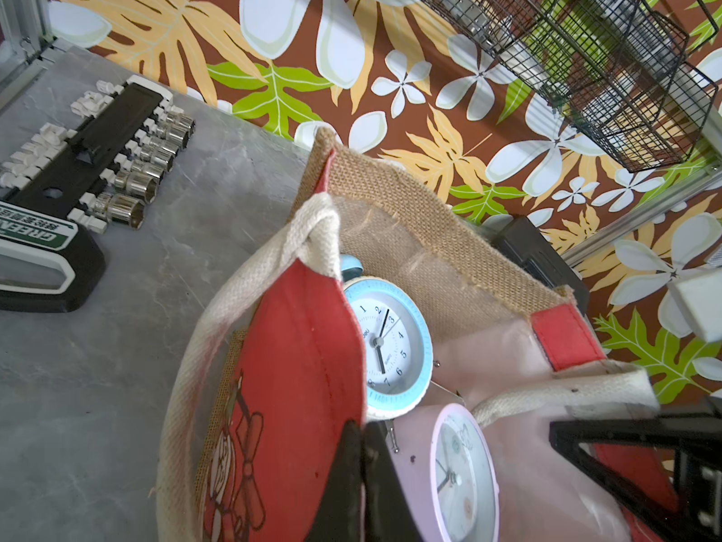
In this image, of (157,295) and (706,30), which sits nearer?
(157,295)

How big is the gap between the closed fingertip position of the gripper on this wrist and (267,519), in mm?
53

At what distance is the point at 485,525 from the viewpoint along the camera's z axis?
0.625ft

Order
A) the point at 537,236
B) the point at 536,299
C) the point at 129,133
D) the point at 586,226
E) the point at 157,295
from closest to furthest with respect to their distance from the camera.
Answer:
the point at 536,299
the point at 157,295
the point at 129,133
the point at 537,236
the point at 586,226

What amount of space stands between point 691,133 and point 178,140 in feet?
2.830

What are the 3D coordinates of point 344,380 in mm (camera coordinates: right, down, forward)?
(-5, 34, 100)

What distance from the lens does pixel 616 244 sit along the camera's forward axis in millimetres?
830

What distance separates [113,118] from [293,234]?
390 mm

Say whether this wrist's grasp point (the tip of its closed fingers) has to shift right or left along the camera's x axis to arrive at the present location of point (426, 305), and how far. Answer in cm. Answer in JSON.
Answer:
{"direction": "right", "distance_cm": 5.2}

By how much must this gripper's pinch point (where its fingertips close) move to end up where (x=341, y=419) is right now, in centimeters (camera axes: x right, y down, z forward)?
(-0.6, -0.5, 0.2)

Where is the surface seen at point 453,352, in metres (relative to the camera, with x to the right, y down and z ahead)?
(0.078, 0.065, 0.259)

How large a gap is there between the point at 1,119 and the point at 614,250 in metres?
1.189

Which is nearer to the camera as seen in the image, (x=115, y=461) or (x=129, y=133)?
(x=115, y=461)

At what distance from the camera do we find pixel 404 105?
0.530 meters

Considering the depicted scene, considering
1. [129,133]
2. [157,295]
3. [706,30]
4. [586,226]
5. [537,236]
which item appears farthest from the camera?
[586,226]

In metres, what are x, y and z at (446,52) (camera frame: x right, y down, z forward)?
(0.132, -0.318, 0.468)

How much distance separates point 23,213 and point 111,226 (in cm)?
6.1

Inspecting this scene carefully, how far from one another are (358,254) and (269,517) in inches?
5.59

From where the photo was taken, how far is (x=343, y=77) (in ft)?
1.601

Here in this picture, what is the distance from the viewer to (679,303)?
16.0 centimetres

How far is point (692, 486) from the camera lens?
0.150 meters

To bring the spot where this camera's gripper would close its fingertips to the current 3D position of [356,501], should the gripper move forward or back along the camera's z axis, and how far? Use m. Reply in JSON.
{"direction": "back", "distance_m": 0.030}

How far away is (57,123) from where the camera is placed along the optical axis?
0.333m

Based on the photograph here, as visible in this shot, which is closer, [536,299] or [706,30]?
[536,299]

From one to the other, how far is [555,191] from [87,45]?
90.5 centimetres

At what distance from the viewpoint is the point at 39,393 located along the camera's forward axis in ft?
0.744

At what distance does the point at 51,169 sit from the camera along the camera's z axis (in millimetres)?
293
